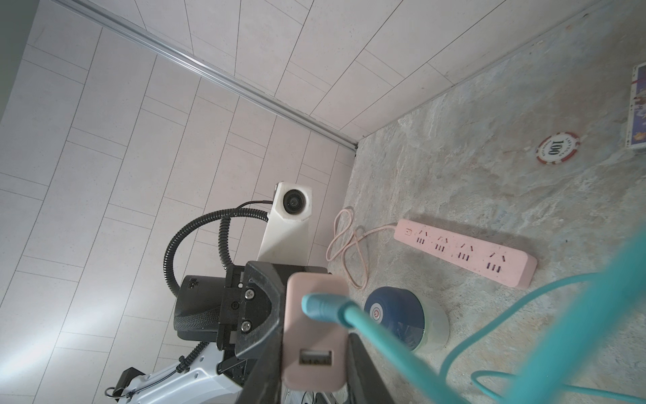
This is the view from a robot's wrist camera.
Which side border of the image, right or left, has less space between it and the poker chip @ column 557, row 147? Answer: Right
Suppose someone mistakenly exchanged the positions of the poker chip @ column 557, row 147 and the blue grinder. Would the poker chip @ column 557, row 147 end up on the left or right of the blue grinder from this camera's view? Answer: Left
Scanning the photo from its right edge to its left, does the centre come before or after the power strip? Answer: After
To wedge a folded napkin into the gap between the power strip and the pink adapter, which side of the pink adapter should it go against, from the camera's view: right or left? Answer: Right
Under the rule 'ignore the pink adapter unless it is the nearer of it and the blue grinder to the lens', is the pink adapter ignored? Answer: No
Taking the blue grinder as zero, is the gripper's sideways error toward the camera's left or right? Answer: Left
